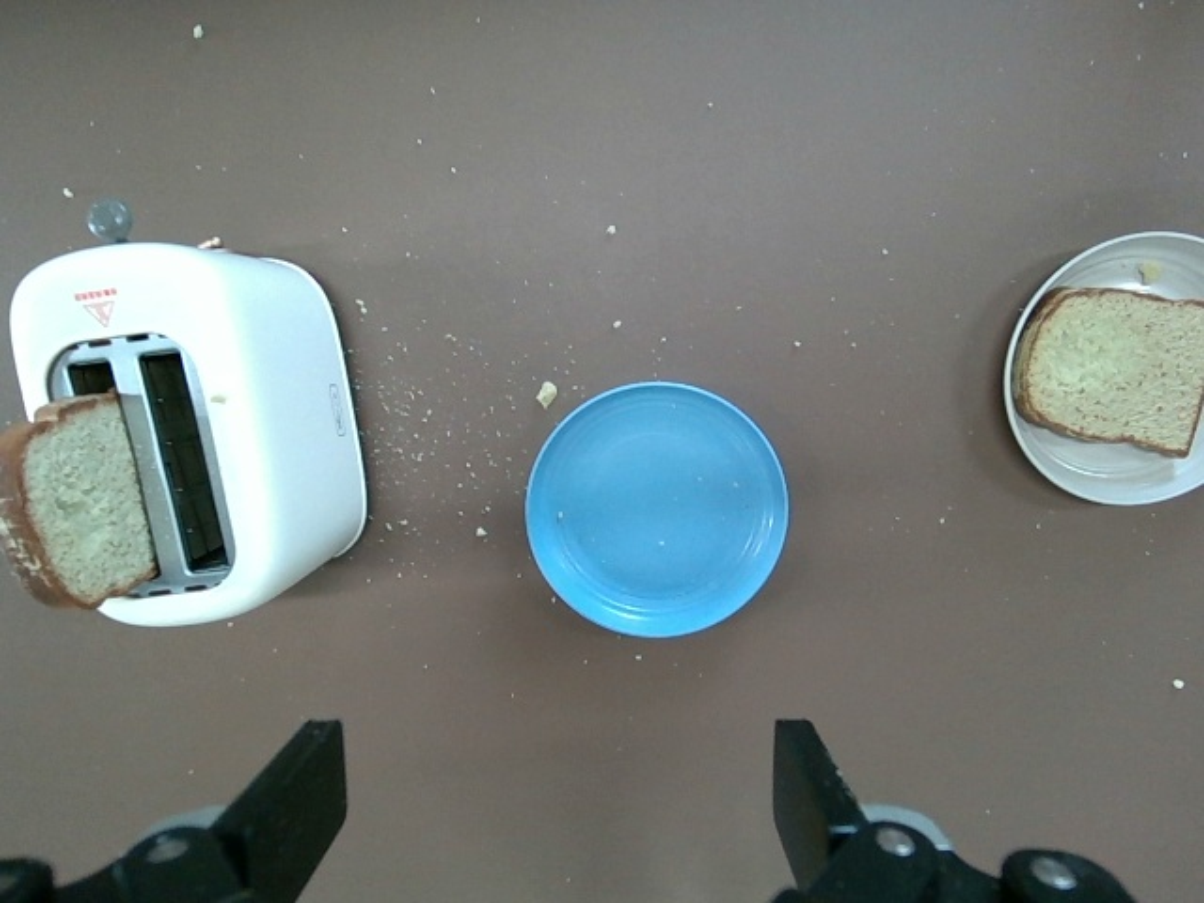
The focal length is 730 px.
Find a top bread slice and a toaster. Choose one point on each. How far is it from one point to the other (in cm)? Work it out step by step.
Top bread slice: at (78, 544), depth ≈ 37.1 cm
Toaster: at (215, 347), depth ≈ 40.0 cm
Gap in the image plane ≈ 11.9 cm
Depth gap = 40.0 - 37.1 = 2.9 cm
Total distance = √(gap in the image plane² + depth gap²) = √(11.9² + 2.9²) = 12.2 cm
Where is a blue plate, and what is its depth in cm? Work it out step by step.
Position in the image: (659, 503)
Edges: (566, 419), (748, 601)
Span in pixels = √((748 - 566)² + (601 - 419)²) = 257 px
Physical span ≈ 19.7 cm
Distance = focal length · physical span / span in pixels = 730 · 19.7 / 257 = 56.0 cm
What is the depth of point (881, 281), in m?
0.542
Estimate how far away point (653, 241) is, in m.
0.540
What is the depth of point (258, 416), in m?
0.417
